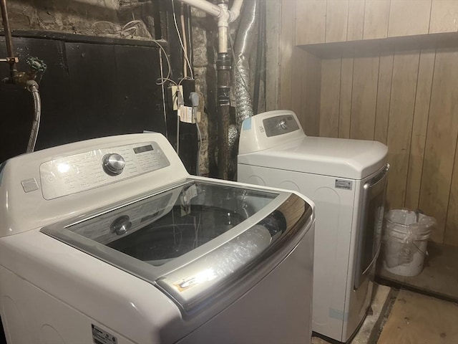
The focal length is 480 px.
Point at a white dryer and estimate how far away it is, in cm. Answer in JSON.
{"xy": [336, 207], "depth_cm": 221.0}
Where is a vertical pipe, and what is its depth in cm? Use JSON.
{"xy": [223, 112], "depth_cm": 251.1}
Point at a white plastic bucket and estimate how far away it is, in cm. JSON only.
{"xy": [406, 241], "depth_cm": 283.3}
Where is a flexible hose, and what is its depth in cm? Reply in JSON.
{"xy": [36, 115], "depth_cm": 163.5}
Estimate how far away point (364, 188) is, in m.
2.15
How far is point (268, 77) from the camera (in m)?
2.96
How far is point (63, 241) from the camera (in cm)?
144.1
